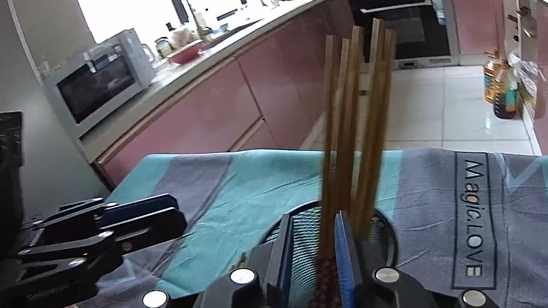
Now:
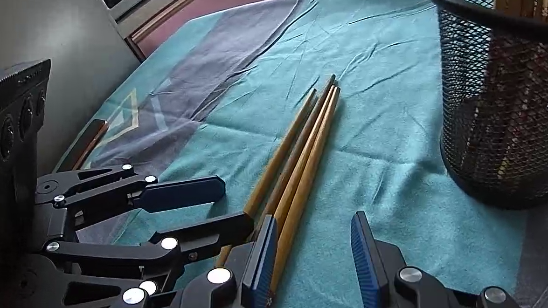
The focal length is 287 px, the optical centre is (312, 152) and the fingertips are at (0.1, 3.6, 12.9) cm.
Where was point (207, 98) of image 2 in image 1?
[162, 256]
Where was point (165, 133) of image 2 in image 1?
[135, 282]
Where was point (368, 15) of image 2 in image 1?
[277, 184]
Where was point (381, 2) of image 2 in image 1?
[288, 169]
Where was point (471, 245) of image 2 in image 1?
out of view
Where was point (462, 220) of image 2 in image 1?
out of view
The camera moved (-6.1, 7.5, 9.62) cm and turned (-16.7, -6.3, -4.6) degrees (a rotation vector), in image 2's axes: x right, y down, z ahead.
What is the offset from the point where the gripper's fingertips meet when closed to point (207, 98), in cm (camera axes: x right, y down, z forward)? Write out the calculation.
Same point in image 1: (162, 256)
Lens distortion: too large to triangulate
Depth by eye: about 26.6 cm
Right of the camera: about -10.3 cm
Down from the camera: about -5.3 cm
From the fingertips = (right, down, depth) - fingertips = (-10.3, -5.3, 26.6) - (0.1, 3.6, 12.9) = (-10.4, -8.9, 13.7) cm
If I closed now, would that point be between the fingertips? no
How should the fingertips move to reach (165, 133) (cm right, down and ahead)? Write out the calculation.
Same point in image 1: (135, 282)
Lens distortion: too large to triangulate
Depth by eye: about 25.3 cm
Right of the camera: about -14.3 cm
Down from the camera: about -1.8 cm
From the fingertips = (right, down, depth) - fingertips = (-14.3, -1.8, 25.3) - (0.1, 3.6, 12.9) = (-14.4, -5.4, 12.4) cm
If I closed now, would that point be between the fingertips? no
